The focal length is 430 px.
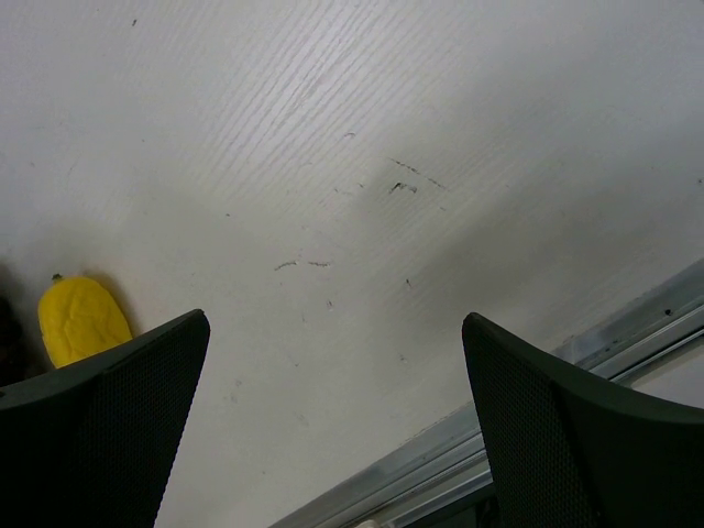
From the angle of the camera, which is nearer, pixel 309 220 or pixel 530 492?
pixel 530 492

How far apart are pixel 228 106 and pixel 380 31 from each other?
0.303ft

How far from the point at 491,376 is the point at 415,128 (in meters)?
0.144

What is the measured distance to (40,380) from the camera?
3.26 inches

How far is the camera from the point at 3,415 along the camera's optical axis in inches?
2.50

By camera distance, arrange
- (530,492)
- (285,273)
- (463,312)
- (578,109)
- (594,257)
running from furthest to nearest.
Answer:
1. (285,273)
2. (463,312)
3. (594,257)
4. (578,109)
5. (530,492)

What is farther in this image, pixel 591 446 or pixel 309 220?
pixel 309 220

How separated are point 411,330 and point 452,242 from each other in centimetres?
6.0

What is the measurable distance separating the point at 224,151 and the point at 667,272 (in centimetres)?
24.5

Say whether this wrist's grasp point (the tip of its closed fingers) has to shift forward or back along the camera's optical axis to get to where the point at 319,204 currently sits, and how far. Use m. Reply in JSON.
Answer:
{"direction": "forward", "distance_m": 0.098}

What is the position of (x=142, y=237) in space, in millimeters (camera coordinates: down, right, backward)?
(-23, -141, -287)

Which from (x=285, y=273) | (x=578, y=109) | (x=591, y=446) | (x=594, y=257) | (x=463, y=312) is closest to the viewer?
(x=591, y=446)

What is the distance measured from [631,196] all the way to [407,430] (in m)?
0.191

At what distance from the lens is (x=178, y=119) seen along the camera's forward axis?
0.251 meters

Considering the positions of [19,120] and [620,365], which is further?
[19,120]

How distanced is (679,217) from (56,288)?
1.190 ft

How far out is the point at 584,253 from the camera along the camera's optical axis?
0.220 meters

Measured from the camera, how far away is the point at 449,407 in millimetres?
272

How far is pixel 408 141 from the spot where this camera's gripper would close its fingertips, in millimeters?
117

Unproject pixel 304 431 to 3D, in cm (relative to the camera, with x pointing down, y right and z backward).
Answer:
(11.6, -3.5, -31.0)

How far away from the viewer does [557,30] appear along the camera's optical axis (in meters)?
0.190

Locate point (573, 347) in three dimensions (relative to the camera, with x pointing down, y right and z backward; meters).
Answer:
(0.043, 0.125, -0.241)

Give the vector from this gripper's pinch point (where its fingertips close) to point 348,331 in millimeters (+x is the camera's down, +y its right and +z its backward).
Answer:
(22, 4, -122)

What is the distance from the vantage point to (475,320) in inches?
5.30

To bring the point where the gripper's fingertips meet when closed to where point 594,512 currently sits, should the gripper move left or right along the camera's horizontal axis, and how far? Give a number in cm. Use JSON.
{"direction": "right", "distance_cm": 4.7}

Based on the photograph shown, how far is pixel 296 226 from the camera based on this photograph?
0.256 metres

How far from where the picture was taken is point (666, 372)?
22.5 centimetres
